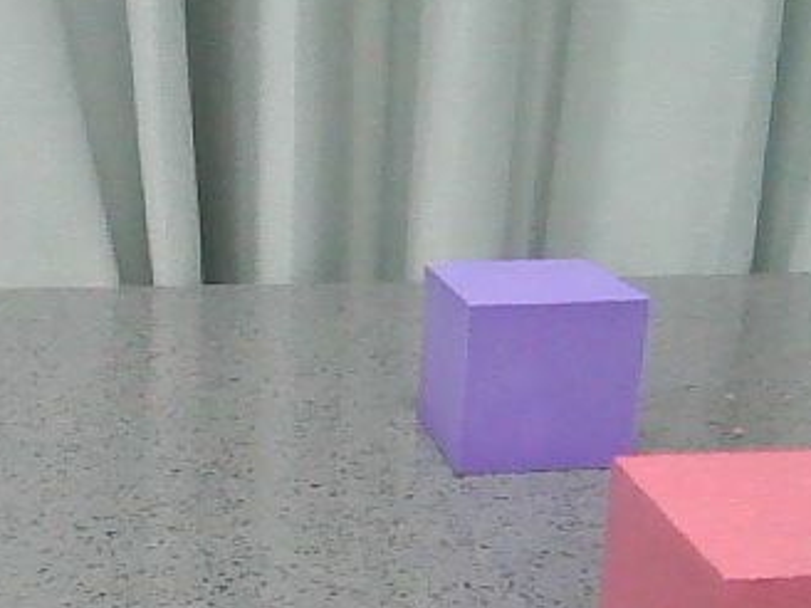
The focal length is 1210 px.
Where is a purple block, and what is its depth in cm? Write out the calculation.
Pixel: (530, 384)
Opposite edges: (421, 365), (641, 365)
Size in pixels = 641 - 421 = 220 px
Physical size ≈ 7.9 cm
Distance from the camera = focal length × physical size / size in pixels = 1210 × 7.9 / 220 = 43.5 cm
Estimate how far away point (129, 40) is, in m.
0.630
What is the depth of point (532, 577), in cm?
34.1
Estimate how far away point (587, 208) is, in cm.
68.0
